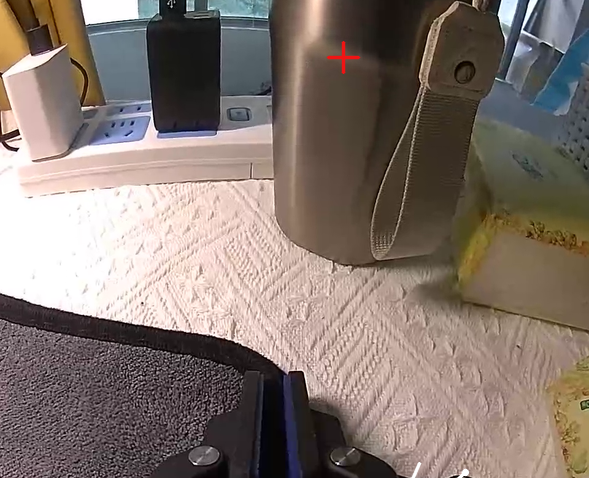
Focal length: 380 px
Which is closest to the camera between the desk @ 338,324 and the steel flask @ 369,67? steel flask
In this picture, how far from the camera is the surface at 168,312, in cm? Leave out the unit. 14.6
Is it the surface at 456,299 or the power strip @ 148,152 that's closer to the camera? surface at 456,299
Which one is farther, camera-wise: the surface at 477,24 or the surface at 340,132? surface at 340,132
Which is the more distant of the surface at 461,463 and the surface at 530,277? surface at 530,277
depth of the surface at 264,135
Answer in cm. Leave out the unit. 20.9
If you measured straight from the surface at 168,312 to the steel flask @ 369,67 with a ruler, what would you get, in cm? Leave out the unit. 11.8
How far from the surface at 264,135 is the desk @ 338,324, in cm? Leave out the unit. 11.5
